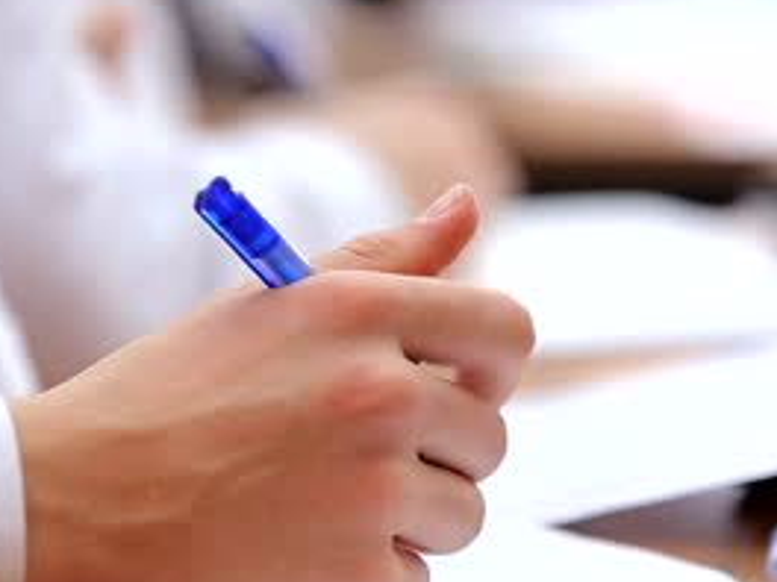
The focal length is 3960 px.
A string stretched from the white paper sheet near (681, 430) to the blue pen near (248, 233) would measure 26.4 cm.
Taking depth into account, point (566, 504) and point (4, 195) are 48.4 cm apart.
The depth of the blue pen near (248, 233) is 89.0 cm.
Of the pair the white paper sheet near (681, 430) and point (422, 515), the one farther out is the white paper sheet near (681, 430).
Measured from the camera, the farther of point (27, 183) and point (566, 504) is point (27, 183).
